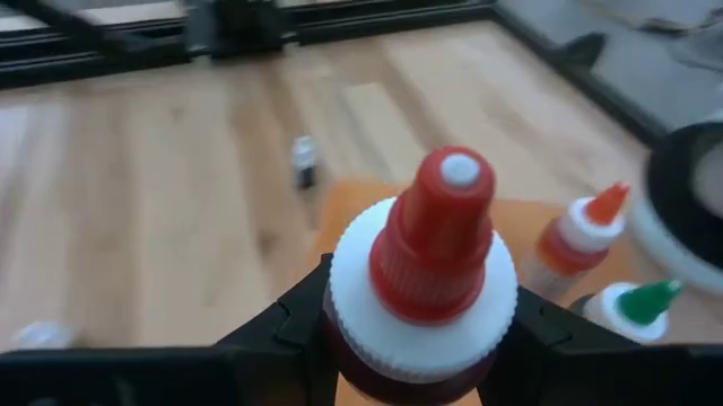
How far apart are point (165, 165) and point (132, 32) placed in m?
0.246

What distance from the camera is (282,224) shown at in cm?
30.5

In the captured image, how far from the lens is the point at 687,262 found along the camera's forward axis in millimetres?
285

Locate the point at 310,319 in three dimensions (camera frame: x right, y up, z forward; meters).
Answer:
(-0.010, -0.021, 0.068)

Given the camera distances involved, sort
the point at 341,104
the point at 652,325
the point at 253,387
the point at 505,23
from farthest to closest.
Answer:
the point at 505,23 > the point at 341,104 > the point at 652,325 > the point at 253,387

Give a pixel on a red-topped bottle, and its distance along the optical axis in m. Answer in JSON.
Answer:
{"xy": [427, 281], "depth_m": 0.057}

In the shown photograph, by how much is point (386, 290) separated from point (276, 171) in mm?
295

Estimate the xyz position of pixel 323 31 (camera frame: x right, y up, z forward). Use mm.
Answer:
(-53, 236, 489)

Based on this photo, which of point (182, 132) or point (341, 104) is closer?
point (182, 132)

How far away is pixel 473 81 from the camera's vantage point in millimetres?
452

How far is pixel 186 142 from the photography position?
0.362 meters

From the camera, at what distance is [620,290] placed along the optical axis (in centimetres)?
16.8

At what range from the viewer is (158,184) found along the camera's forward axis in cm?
32.6

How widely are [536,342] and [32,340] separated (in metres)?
0.254

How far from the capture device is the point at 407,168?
1.153 feet

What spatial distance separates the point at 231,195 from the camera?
12.70 inches

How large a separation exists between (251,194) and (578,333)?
0.297 meters

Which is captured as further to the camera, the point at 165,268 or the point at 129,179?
the point at 129,179
